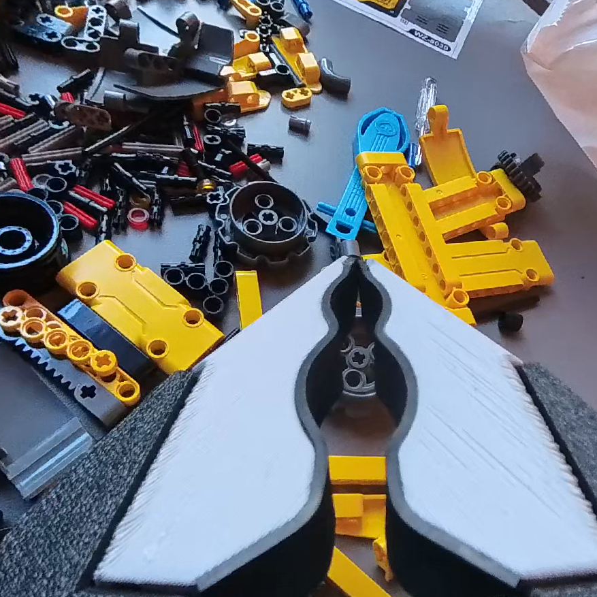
in the picture how much farther away the spot at pixel (140, 364) is than the spot at pixel (504, 485) Answer: Approximately 4.6 inches
Need to know if the spot at pixel (436, 555) is further from the camera than the spot at pixel (181, 9). True or false? Answer: False
What's the camera's distance to the spot at pixel (24, 580)? Answer: Approximately 2.6 inches
What's the camera's distance to the spot at pixel (241, 441)? Answer: Approximately 3.2 inches
What's the distance from my viewpoint to the spot at pixel (472, 76)? Answer: Approximately 12.1 inches
